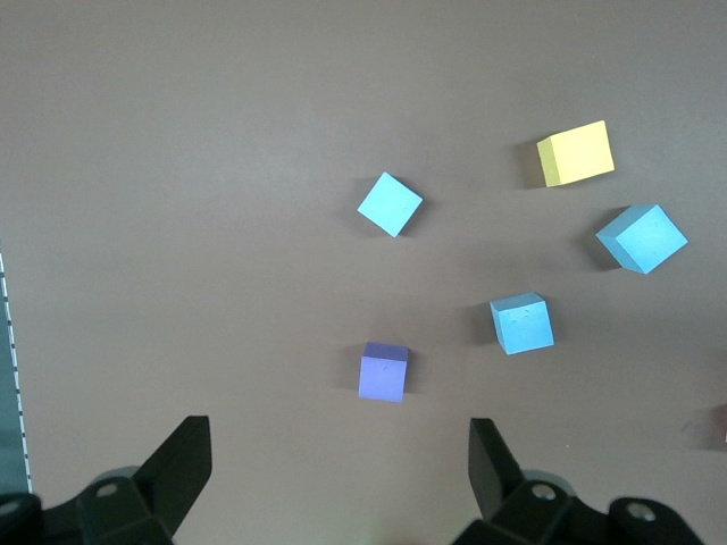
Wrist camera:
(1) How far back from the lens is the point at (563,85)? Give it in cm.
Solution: Estimated at 56.4 cm.
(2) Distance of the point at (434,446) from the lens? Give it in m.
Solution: Its depth is about 0.665 m.
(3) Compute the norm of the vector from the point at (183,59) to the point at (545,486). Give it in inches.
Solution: Around 27.1 in, point to point.
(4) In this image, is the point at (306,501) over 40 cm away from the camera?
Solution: yes
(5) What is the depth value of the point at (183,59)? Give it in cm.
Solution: That's 61.1 cm.
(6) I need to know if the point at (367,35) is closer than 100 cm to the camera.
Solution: yes
